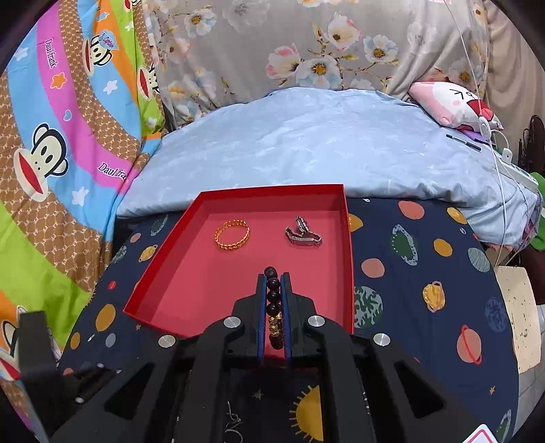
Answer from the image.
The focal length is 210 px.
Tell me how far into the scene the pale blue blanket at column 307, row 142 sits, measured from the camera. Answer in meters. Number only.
0.470

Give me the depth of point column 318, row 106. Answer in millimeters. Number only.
742

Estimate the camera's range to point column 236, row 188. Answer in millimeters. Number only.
334

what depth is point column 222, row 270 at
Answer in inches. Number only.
10.9

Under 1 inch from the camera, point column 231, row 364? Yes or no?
No.

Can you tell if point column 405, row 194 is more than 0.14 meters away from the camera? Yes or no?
Yes.

